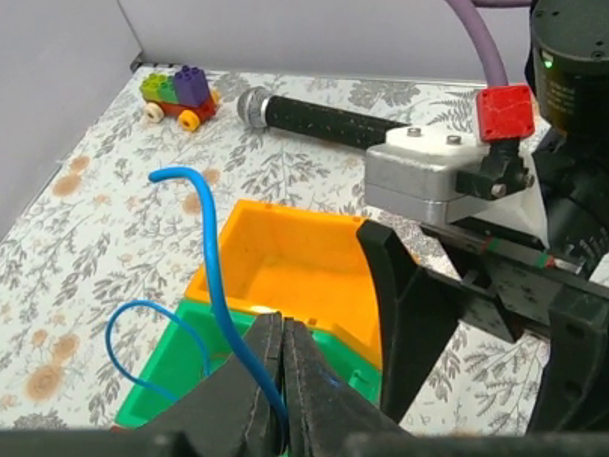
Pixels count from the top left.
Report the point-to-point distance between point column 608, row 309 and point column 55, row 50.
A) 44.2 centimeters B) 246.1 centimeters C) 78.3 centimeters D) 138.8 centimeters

C

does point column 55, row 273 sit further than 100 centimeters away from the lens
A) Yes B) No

B

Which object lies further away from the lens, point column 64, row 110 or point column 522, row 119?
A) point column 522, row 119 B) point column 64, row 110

B

